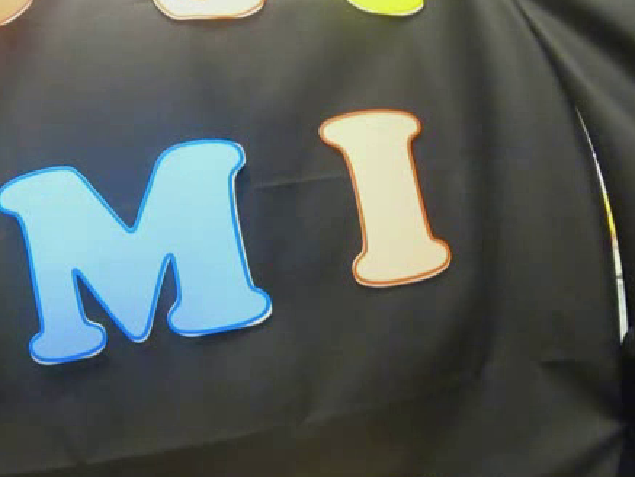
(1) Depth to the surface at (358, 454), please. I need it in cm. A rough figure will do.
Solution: 64cm
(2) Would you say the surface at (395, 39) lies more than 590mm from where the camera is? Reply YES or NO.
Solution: YES
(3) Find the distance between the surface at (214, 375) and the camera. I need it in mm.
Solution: 600mm
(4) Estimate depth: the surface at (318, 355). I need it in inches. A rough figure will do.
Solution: 25in
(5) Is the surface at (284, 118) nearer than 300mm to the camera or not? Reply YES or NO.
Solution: NO
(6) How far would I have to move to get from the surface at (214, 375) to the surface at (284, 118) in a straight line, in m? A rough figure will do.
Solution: 0.43m
